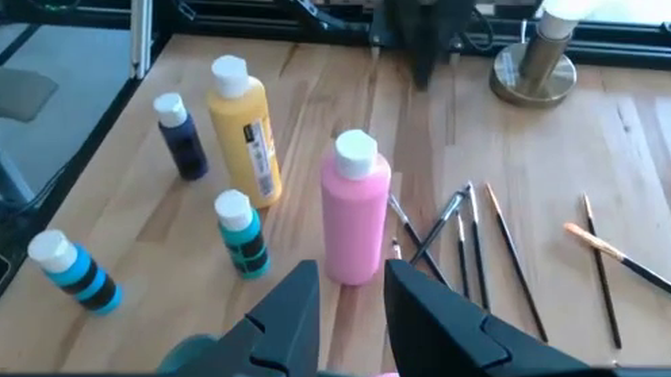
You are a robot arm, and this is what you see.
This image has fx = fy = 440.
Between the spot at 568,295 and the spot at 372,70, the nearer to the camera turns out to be the spot at 568,295.
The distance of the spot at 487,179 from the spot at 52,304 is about 18 inches.
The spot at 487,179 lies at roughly 19 inches from the camera.
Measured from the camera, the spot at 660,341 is 14 inches away.
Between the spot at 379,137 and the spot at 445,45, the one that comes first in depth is the spot at 445,45.
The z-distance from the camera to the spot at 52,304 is 15 inches.
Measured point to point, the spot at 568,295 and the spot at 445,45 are 10 inches apart.
